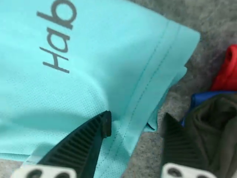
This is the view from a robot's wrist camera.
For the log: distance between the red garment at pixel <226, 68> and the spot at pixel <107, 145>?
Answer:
approx. 10.6 centimetres
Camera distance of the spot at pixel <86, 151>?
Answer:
approx. 9.0 centimetres
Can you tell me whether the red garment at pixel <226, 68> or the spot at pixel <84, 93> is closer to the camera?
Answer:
the red garment at pixel <226, 68>
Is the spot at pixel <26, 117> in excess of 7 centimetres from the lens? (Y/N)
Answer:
Y
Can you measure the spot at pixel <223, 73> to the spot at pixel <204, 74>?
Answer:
approx. 1.7 centimetres
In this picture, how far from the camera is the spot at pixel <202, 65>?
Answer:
approx. 12.8 centimetres
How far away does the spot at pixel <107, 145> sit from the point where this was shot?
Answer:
approx. 14.1 centimetres
